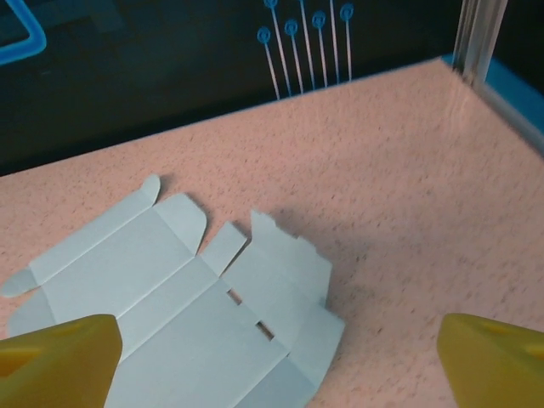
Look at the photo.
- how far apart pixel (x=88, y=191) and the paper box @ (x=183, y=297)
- 24.0 cm.
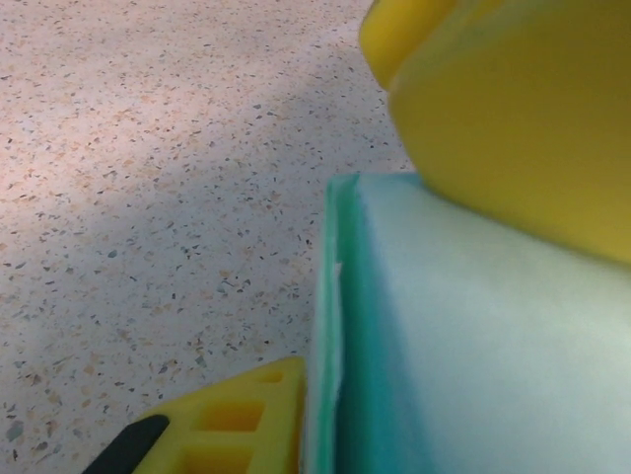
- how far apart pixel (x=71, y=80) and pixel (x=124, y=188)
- 9.0 cm.
